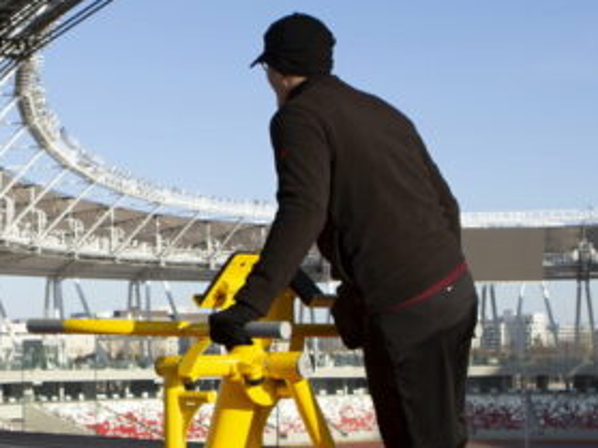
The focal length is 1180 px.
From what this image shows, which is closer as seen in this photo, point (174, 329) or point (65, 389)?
point (174, 329)

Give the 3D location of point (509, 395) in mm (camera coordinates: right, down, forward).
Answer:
(2549, 2127, 15326)

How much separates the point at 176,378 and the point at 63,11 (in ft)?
67.6

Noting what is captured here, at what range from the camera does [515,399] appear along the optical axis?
15.3 m

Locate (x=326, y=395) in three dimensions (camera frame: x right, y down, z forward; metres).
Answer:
(0.23, 1.49, 10.46)

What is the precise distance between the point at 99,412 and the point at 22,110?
1171 centimetres

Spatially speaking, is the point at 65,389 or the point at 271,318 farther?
the point at 65,389

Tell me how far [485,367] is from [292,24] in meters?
11.5

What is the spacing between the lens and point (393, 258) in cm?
331

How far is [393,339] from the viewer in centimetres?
322

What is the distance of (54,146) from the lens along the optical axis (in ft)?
161

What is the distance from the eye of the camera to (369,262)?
330 centimetres

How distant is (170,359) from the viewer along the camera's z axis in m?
3.53

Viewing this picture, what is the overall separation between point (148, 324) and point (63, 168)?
174 ft

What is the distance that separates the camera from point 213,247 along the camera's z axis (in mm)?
74472

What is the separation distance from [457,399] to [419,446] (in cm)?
18

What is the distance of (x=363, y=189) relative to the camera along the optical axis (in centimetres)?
334

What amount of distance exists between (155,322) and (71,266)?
75658 millimetres

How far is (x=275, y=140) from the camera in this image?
10.8 ft

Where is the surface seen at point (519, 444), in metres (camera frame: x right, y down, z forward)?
(2.58, 2.64, 14.77)
